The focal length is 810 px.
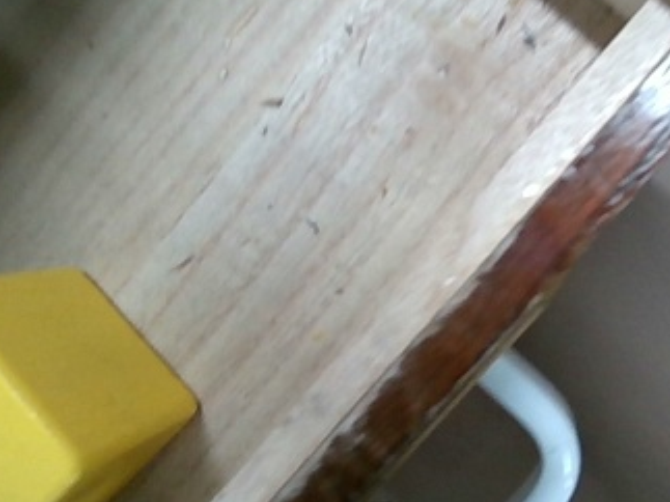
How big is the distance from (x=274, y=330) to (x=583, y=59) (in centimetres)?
8.2

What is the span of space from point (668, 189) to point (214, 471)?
199 mm

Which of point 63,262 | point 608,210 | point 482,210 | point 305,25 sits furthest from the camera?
point 63,262

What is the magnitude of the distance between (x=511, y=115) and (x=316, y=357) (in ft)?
0.204

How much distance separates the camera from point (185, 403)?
0.175 m

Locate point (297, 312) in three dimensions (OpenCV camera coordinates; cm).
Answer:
(-0.7, 1.3, 16.8)

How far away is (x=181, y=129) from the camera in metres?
0.175

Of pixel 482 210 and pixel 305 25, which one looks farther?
pixel 305 25

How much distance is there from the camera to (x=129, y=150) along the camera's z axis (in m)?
0.179

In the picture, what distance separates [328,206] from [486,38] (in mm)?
46

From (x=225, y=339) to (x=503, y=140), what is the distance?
2.81 inches

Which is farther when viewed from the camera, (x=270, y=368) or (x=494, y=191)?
(x=270, y=368)

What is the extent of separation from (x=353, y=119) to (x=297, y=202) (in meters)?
0.020

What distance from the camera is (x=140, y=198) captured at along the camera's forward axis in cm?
17.9

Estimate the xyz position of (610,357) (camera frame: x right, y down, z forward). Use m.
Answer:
(0.106, 0.041, 0.297)

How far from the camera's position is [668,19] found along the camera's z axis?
11.4cm

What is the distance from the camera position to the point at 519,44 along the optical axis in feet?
0.489

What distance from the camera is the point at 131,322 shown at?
18.2cm

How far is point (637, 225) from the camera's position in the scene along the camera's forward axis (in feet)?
0.956

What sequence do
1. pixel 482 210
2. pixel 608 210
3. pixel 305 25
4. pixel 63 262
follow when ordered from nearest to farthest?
pixel 608 210 < pixel 482 210 < pixel 305 25 < pixel 63 262

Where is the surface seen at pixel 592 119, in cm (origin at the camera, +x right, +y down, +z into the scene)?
(4.0, -2.0, 12.0)

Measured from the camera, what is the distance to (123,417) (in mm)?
161
